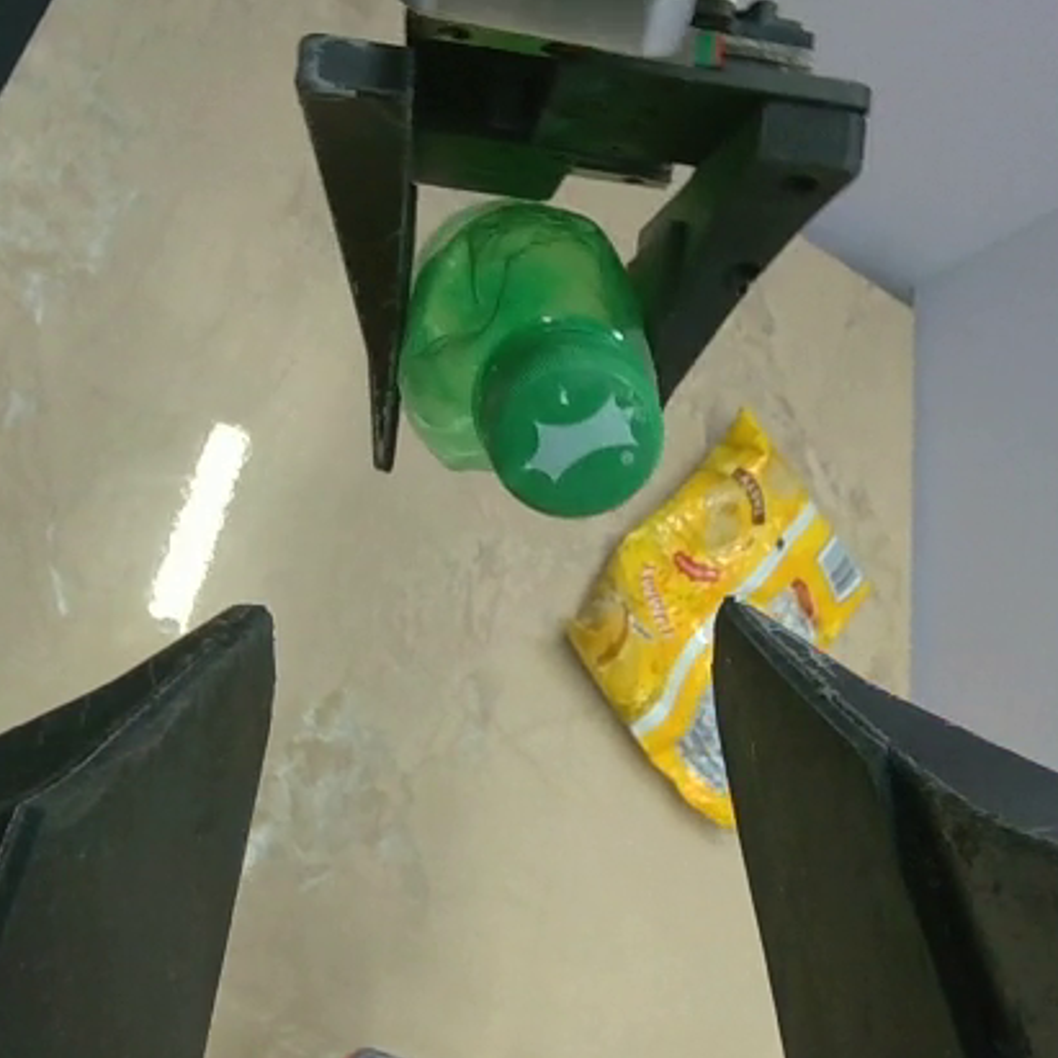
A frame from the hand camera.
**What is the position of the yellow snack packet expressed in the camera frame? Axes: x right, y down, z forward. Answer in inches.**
6.2, 0.8, 26.1

